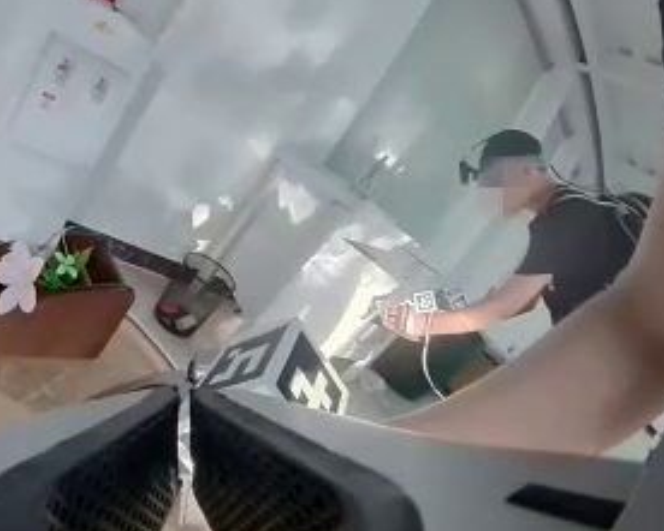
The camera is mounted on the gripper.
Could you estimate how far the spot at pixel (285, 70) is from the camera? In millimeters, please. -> 1348
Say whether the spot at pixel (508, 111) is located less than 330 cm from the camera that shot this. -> yes
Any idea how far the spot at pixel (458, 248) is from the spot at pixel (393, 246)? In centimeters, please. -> 189.0
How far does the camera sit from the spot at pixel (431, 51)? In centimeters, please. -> 187.7
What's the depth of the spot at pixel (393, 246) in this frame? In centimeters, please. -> 150.5
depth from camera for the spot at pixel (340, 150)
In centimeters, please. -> 185.5
